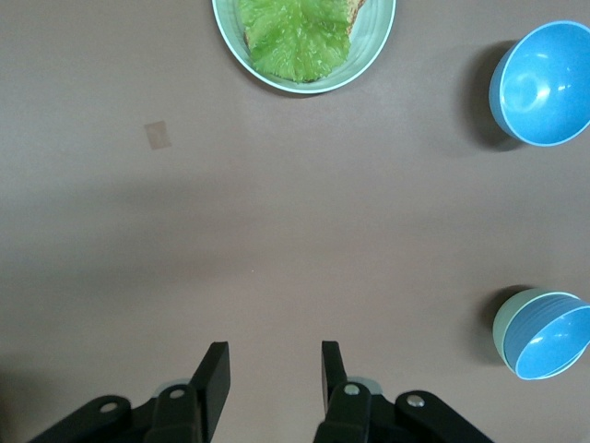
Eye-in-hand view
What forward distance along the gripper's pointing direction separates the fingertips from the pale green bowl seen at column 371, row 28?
0.263 meters.
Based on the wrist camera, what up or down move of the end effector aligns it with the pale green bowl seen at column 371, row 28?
Up: 0.264 meters.
